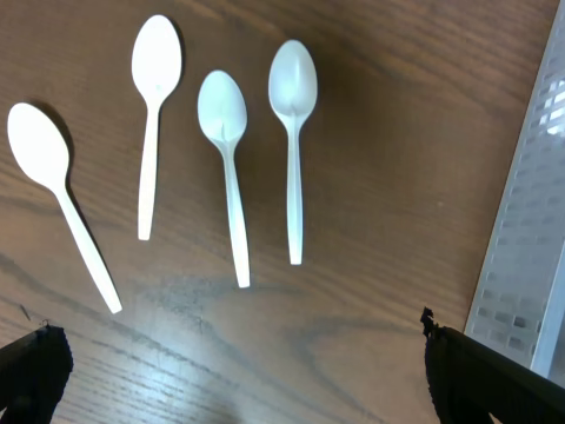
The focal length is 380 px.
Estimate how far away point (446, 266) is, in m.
0.295
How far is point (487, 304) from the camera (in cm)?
27.4
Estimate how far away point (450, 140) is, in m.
0.302
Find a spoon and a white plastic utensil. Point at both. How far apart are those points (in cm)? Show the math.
Spoon: pixel (37, 141), depth: about 28.2 cm
White plastic utensil: pixel (158, 53), depth: about 29.1 cm
Difference in the image plane: about 11.2 cm
Depth difference = 29.1 - 28.2 = 0.9 cm
Distance = sqrt(difference in the image plane^2 + depth difference^2) = sqrt(11.2^2 + 0.9^2) = 11.2 cm
